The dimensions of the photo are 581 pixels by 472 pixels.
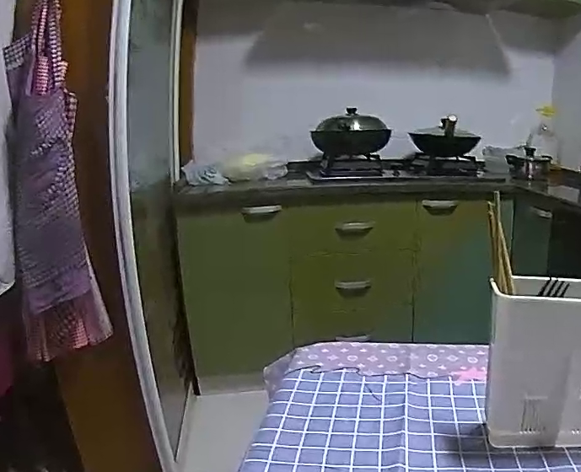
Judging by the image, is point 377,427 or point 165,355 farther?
point 165,355

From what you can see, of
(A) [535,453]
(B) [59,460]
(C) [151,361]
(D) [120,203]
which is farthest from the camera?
(B) [59,460]

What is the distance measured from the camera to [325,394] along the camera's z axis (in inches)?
22.75

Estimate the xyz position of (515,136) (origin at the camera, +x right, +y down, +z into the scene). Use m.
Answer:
(1.081, -0.533, 2.390)

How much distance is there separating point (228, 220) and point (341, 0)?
1.16 metres

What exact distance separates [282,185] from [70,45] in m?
0.94

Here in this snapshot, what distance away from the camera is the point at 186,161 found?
2185 millimetres

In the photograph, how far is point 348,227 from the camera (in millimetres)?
1891

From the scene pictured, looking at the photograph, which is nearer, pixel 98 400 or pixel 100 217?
pixel 100 217

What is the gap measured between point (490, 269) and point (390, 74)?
1.02 m

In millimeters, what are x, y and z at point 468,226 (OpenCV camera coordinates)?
(673, -47, 1908)

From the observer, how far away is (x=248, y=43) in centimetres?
226.4

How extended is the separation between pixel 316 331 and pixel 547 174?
3.968 feet

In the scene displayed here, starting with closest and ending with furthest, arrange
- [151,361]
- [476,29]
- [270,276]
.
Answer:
[151,361] < [270,276] < [476,29]

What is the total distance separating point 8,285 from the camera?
119.3cm

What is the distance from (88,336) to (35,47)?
773 millimetres

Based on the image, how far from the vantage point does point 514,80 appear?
234.3 centimetres

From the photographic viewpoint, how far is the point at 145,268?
149.0cm

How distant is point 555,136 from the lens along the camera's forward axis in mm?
2324

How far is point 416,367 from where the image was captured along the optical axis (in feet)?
2.05

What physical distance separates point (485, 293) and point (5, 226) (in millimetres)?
1741

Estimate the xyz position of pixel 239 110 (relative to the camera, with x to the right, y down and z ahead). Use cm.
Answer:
(-25.2, -56.6, 231.4)
